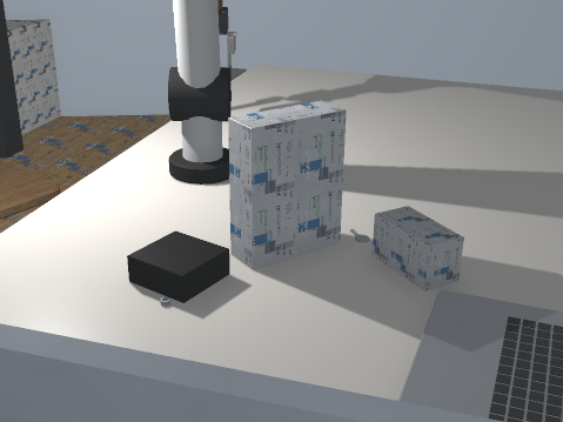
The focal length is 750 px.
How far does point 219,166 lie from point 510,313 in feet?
2.097

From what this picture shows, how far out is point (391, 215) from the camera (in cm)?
112.8

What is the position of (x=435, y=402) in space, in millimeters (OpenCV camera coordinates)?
(169, 210, 819)

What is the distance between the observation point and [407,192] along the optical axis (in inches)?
55.07

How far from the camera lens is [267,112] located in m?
1.098

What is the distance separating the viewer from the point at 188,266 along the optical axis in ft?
3.398

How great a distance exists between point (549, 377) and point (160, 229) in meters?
0.655

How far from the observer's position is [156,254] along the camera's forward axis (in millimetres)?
1067

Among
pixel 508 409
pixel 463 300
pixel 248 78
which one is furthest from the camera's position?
pixel 248 78

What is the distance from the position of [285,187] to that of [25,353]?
28.50 inches

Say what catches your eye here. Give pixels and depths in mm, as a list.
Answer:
- box (417,247): 1057 mm

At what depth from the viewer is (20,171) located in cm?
198.0

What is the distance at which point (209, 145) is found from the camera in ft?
4.659

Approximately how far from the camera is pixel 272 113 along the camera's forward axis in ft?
3.586

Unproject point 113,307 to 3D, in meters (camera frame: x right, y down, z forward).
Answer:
(-0.226, 0.130, 1.018)

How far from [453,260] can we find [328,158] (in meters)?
0.237

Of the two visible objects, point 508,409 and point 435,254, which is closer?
point 508,409
